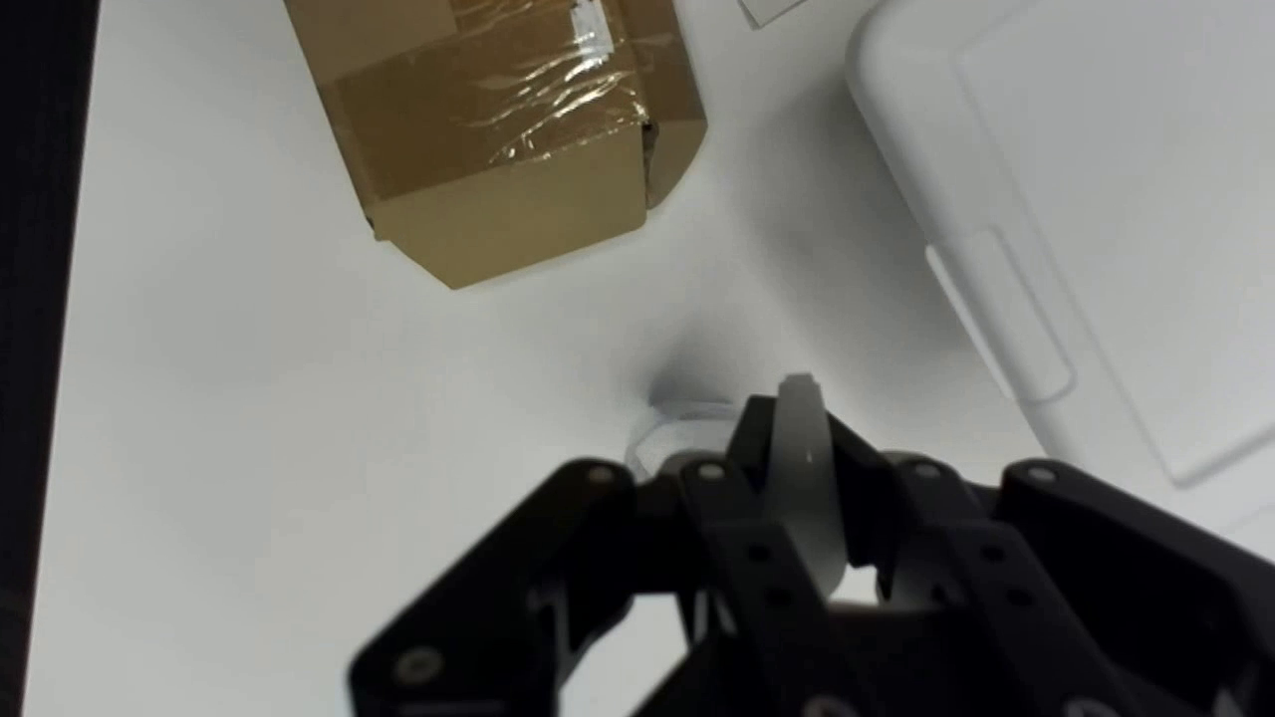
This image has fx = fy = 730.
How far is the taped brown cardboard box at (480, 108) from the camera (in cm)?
28.7
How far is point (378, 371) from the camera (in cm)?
34.2
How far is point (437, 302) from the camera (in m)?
0.34
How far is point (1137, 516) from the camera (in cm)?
11.3
